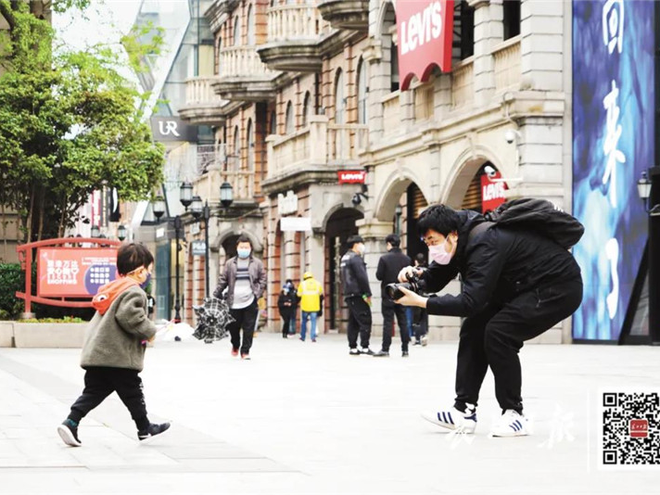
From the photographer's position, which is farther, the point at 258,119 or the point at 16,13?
the point at 258,119

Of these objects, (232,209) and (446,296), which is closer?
(446,296)

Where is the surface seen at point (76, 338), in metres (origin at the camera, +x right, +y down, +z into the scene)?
(-4.69, 1.69, 28.09)

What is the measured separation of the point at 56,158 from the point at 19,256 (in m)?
2.21

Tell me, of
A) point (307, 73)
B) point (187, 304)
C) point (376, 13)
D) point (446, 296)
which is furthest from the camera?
point (187, 304)

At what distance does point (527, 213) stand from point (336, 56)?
3384 cm

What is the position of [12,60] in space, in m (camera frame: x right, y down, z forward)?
(-6.37, -3.75, 30.44)

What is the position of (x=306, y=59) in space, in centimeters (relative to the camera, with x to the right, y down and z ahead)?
(-68, -542, 4381)

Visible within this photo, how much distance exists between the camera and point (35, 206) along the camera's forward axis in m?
31.3

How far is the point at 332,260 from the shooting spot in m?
44.4

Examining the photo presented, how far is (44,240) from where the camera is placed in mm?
29736

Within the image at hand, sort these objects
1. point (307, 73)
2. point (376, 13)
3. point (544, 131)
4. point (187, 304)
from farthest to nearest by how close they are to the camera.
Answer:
point (187, 304) > point (307, 73) > point (376, 13) > point (544, 131)

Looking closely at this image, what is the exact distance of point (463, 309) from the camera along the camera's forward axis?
9130 millimetres

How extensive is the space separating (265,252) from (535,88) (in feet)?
77.7

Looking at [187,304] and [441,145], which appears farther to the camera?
[187,304]

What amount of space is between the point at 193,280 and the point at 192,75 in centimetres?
1065

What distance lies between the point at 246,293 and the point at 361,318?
223 cm

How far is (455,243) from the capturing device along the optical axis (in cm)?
941

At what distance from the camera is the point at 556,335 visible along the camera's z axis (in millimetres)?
27409

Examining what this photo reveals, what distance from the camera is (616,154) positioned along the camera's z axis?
2606 cm

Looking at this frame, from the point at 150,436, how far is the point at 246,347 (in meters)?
12.9

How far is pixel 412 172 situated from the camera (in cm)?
3390

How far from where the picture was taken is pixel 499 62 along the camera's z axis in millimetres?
29428
